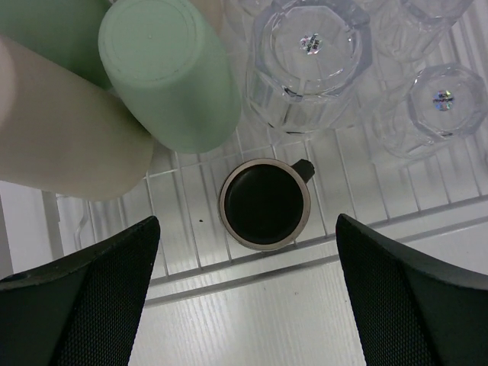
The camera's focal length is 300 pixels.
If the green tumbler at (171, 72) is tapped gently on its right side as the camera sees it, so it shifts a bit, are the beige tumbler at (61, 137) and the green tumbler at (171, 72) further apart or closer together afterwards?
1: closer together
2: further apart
1
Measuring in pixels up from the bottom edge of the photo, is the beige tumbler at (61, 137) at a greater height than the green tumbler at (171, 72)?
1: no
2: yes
1
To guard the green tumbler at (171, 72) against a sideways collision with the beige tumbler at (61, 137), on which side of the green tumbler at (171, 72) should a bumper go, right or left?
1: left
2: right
1
